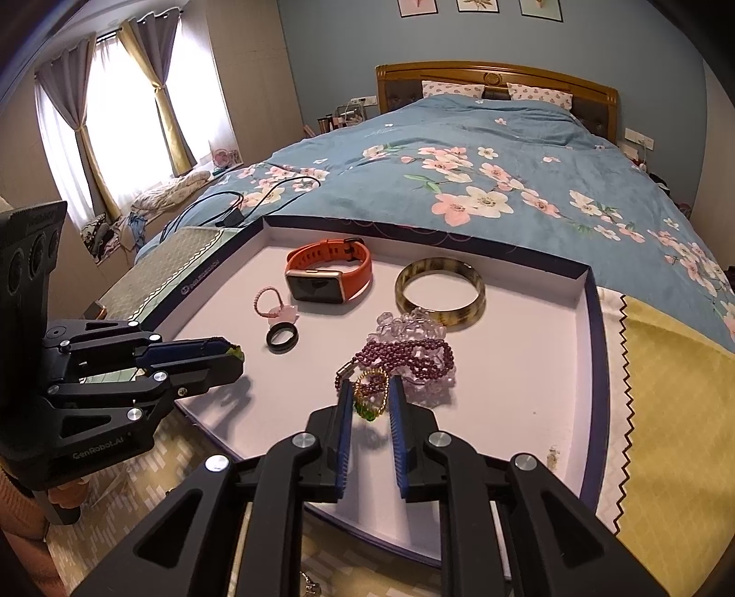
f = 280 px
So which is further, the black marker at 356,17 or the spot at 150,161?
Not in view
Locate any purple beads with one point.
404,363
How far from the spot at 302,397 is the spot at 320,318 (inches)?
2.4 inches
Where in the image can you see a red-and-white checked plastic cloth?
Not visible
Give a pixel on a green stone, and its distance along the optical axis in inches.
370,395, 5.2 inches
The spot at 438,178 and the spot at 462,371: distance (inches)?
16.7 inches
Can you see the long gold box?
Nope
